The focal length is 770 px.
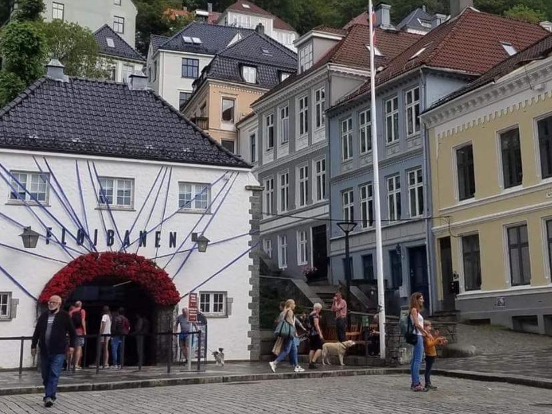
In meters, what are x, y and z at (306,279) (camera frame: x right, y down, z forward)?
(1.41, 3.35, 35.59)

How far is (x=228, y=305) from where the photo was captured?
2412 centimetres

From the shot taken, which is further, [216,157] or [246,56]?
[246,56]

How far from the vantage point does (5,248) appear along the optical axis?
2177cm

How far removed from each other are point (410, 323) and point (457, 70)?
18642mm

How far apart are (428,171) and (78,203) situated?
44.7 feet

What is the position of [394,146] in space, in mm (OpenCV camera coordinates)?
(4957, -2527, 32047)

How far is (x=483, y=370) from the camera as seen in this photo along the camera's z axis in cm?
1682

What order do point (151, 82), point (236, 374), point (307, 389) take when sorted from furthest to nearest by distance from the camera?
point (151, 82)
point (236, 374)
point (307, 389)

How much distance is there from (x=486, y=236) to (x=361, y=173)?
801 cm

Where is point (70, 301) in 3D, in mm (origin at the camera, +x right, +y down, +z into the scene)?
(-6069, 2801, 22956)

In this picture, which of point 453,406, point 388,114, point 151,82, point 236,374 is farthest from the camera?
point 151,82

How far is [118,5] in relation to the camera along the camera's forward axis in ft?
258

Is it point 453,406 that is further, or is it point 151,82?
point 151,82

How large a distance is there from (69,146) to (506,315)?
1500cm

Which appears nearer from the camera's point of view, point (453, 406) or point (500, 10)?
point (453, 406)

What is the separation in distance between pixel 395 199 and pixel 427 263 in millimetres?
3336

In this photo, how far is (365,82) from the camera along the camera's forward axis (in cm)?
3543

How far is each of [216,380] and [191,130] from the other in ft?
38.7

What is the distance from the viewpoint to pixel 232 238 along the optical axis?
2475 centimetres

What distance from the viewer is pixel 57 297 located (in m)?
12.3

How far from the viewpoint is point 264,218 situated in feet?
136

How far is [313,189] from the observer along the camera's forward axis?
3725cm
